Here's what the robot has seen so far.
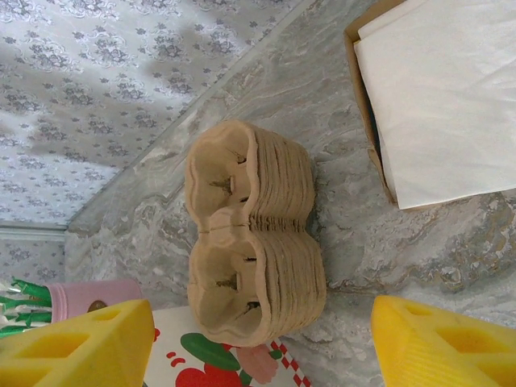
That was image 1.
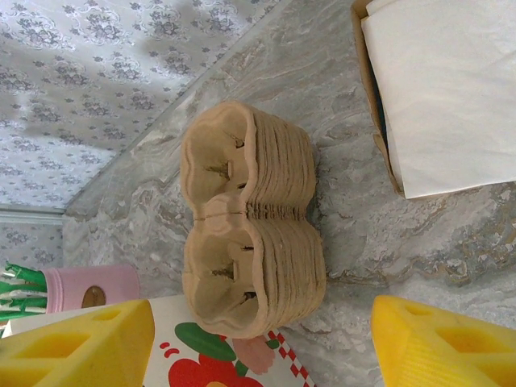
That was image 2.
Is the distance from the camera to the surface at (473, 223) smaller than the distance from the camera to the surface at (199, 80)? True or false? true
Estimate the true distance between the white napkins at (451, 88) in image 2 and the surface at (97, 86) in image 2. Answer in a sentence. The distance of the white napkins at (451, 88) in image 2 from the surface at (97, 86) in image 2 is about 21.4 in.
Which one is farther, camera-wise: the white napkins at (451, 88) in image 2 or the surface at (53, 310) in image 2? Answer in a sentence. Given the white napkins at (451, 88) in image 2 and the surface at (53, 310) in image 2, the farther one from the lens is the surface at (53, 310) in image 2.
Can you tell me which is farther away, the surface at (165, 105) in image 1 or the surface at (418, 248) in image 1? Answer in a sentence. Between the surface at (165, 105) in image 1 and the surface at (418, 248) in image 1, the greater distance from the camera belongs to the surface at (165, 105) in image 1.
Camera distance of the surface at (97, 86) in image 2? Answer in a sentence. The photo places the surface at (97, 86) in image 2 at a depth of 21.8 in.
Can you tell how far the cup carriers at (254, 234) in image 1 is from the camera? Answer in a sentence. Relative to the camera, the cup carriers at (254, 234) in image 1 sits at a depth of 11.1 in.
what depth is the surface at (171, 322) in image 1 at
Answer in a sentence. The z-distance from the camera to the surface at (171, 322) in image 1 is 12.8 in.
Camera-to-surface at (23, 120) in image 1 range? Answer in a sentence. The distance between the lens and the surface at (23, 120) in image 1 is 22.0 in.
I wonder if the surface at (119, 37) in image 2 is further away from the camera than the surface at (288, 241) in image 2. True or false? true
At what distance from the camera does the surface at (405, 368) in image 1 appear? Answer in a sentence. The camera depth at the surface at (405, 368) in image 1 is 2.9 in.
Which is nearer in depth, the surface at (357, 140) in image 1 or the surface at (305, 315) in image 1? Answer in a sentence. In the depth comparison of the surface at (357, 140) in image 1 and the surface at (305, 315) in image 1, the closer one is the surface at (305, 315) in image 1.
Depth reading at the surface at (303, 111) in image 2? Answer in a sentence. Relative to the camera, the surface at (303, 111) in image 2 sits at a depth of 16.2 in.
